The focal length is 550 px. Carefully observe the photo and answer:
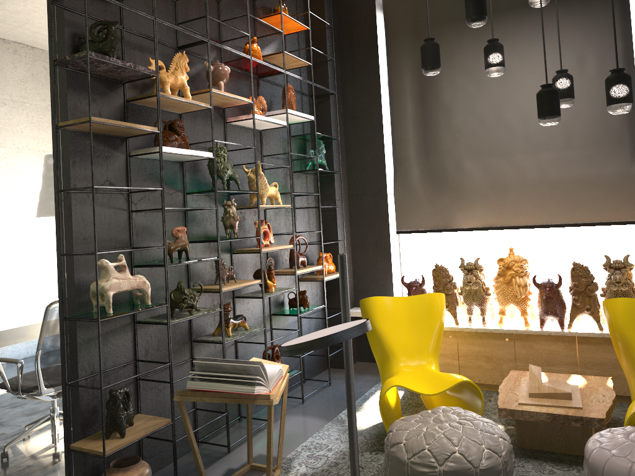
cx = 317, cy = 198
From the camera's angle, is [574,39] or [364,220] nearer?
[574,39]

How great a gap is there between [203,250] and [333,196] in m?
1.90

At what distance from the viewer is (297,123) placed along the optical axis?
5079 millimetres

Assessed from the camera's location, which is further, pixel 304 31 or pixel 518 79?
pixel 304 31

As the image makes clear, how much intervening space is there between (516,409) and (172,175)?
2600mm

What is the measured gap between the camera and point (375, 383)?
193 inches

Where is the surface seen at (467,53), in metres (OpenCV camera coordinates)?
(1.42, -1.37, 5.17)

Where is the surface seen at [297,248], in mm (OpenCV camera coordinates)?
(-186, 468, 5073)

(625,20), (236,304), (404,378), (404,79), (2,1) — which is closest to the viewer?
(2,1)

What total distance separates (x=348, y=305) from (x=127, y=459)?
8.25 feet

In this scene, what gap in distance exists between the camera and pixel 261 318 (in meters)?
4.49

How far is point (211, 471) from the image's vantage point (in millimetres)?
3333

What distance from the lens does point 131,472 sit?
2.91 meters

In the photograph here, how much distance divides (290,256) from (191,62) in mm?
1794

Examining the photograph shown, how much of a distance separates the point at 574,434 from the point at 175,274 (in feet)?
8.72

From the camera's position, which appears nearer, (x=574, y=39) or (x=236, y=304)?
(x=236, y=304)

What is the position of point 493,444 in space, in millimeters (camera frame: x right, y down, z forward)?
(888, 1241, 2760)

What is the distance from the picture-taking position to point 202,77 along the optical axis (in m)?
4.03

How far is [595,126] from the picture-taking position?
15.4 feet

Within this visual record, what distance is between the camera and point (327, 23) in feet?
17.6

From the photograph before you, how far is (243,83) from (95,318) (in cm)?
238

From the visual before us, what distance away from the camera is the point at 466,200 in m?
5.15

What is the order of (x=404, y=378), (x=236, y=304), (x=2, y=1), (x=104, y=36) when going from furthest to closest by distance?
1. (x=236, y=304)
2. (x=404, y=378)
3. (x=104, y=36)
4. (x=2, y=1)
